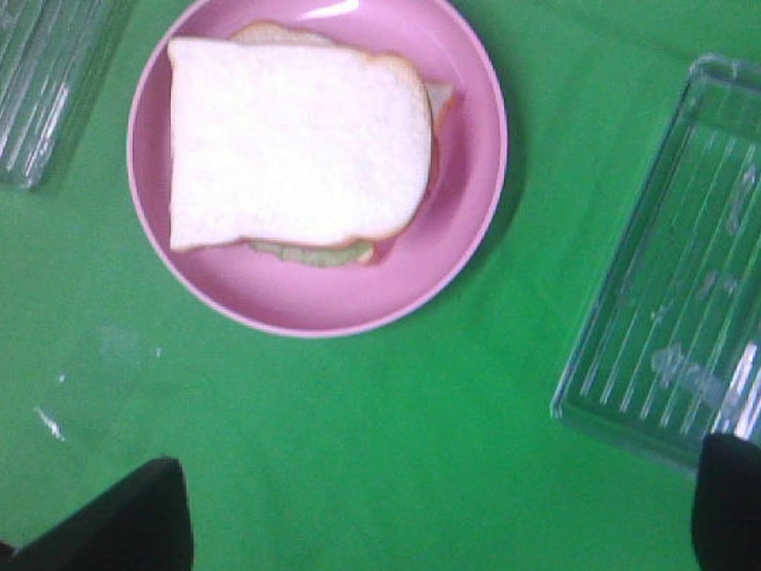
Do you know how wide the bread at (301, 142) is?
Answer:
Approximately 5.0 in
